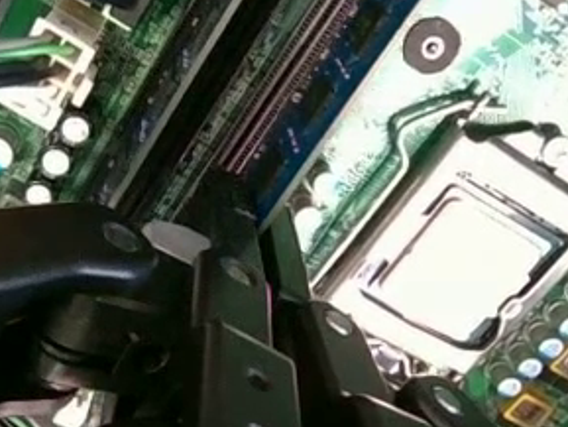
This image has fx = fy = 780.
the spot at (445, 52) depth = 17.2 cm.
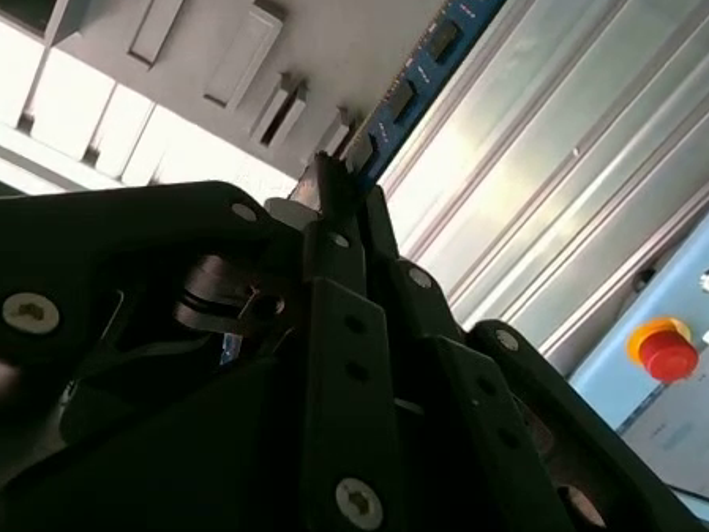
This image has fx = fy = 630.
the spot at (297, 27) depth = 31.0 cm.
